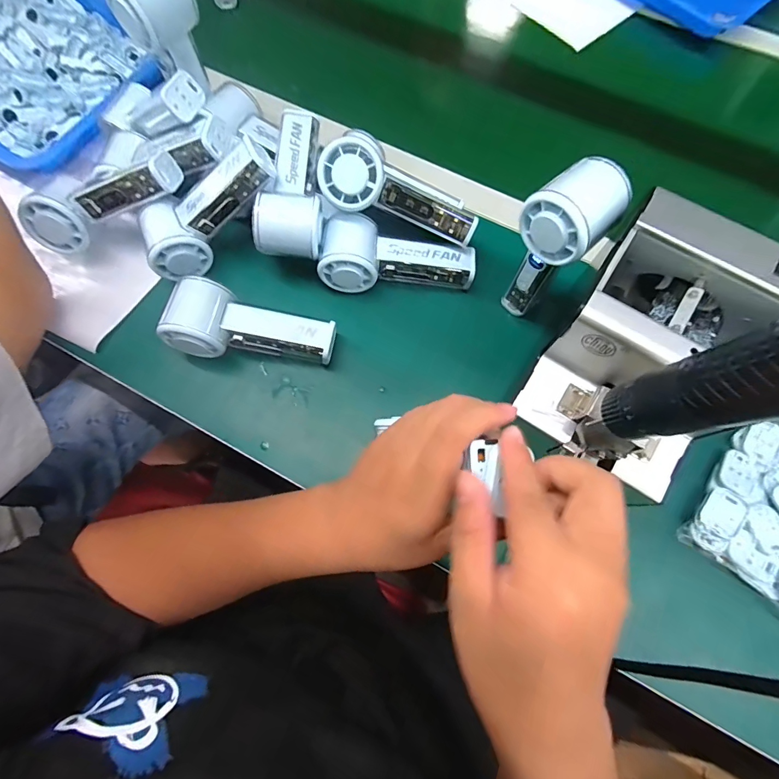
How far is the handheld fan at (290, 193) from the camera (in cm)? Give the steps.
Edge pixels: (298, 110), (283, 256)
Real size ≈ 14.8 cm
Size in the image = √((298 - 283)² + (256 - 110)²) = 147 px
Focal length ≈ 400 px
Depth = focal length · real size / size in the image = 400 · 14.8 / 147 = 40.3 cm
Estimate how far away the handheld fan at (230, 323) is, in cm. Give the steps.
Edge pixels: (165, 305), (329, 362)
Real size ≈ 16.7 cm
Size in the image = √((329 - 165)² + (362 - 305)²) = 174 px
Depth = focal length · real size / size in the image = 400 · 16.7 / 174 = 38.4 cm
